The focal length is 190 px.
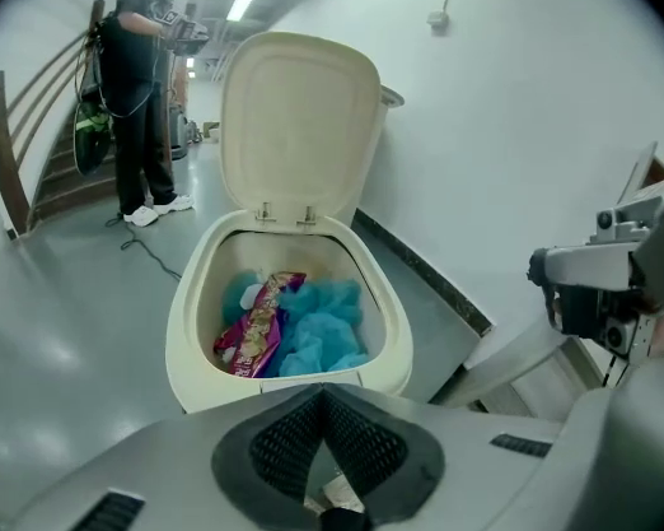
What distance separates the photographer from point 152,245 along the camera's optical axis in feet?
2.36

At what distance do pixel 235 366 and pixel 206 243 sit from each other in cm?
15.5

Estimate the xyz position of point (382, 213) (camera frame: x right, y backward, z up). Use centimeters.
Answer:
(32.1, -120.7, 33.7)

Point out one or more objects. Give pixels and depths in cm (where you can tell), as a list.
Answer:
- cream trash bin (190, 344): 10.2 cm
- person (141, 89)
- pink snack wrapper (249, 329): 24.5 cm

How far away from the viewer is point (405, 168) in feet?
3.31

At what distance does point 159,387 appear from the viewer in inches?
13.06

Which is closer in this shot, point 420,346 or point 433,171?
point 420,346

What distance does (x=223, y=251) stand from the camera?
0.26 metres

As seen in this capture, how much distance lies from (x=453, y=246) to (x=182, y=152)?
3115 millimetres

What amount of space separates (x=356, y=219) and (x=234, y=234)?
3.893 feet

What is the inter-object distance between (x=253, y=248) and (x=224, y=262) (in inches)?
2.13

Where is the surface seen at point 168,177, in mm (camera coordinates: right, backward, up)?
(-1153, -1074, 665)

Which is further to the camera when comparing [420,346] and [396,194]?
[396,194]

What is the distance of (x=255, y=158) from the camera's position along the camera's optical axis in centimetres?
23.9

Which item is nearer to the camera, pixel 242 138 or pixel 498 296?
pixel 242 138

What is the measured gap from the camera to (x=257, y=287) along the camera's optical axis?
0.30 m

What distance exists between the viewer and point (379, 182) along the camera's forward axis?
1173 mm

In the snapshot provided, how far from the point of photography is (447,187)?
33.22 inches
